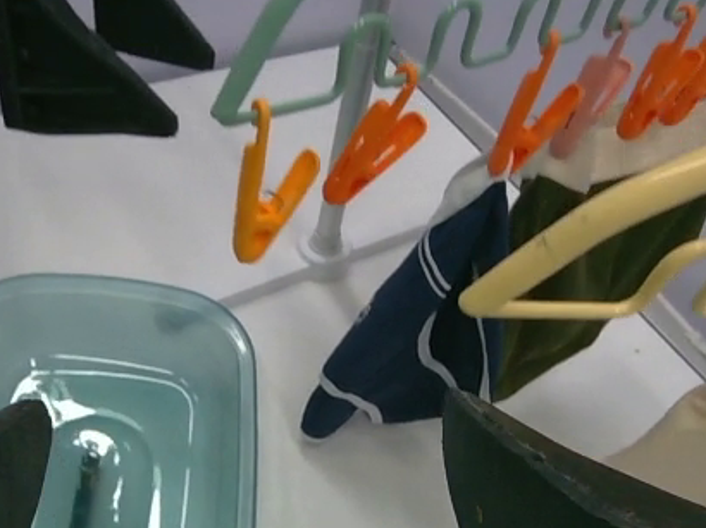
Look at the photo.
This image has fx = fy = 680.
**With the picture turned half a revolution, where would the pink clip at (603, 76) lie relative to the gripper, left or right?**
left

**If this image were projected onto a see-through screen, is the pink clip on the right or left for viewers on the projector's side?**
right

